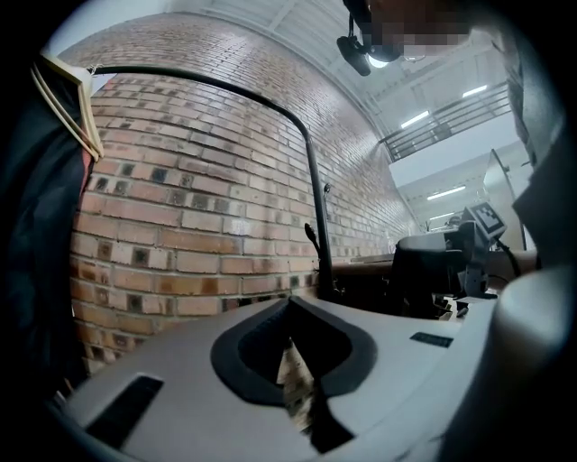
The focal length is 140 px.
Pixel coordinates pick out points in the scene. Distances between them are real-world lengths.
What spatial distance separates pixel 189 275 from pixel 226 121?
24.36 inches

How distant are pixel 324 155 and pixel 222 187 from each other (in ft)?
2.414

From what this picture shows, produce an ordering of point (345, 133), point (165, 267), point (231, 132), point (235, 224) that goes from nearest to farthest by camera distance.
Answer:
point (165, 267) < point (235, 224) < point (231, 132) < point (345, 133)

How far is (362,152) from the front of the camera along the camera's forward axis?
1510 mm

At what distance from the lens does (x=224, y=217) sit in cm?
40.7

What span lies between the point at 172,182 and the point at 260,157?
35.2cm

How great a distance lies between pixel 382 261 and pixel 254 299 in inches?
23.86

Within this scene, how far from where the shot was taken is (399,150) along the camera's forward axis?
2848mm

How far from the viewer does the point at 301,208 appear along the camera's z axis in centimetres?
61.2

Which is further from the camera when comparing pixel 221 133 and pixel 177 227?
pixel 221 133

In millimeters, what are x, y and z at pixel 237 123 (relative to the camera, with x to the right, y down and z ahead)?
(-234, -483, 500)

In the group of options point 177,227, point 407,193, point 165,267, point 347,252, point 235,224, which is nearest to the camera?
point 165,267

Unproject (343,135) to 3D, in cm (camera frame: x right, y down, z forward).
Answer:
(59.2, -102.5, 125.0)

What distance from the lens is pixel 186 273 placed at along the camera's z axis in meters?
0.311

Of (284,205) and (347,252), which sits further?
(347,252)

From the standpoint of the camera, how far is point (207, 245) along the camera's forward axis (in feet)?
1.183

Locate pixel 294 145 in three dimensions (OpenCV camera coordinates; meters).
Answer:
(0.028, -0.471, 0.690)

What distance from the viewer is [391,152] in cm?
295.4

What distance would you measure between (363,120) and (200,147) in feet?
13.438

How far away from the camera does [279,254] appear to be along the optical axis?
49.4cm

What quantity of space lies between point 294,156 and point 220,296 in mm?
701

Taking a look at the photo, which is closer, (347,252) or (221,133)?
(221,133)

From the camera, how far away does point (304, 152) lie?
0.725 metres
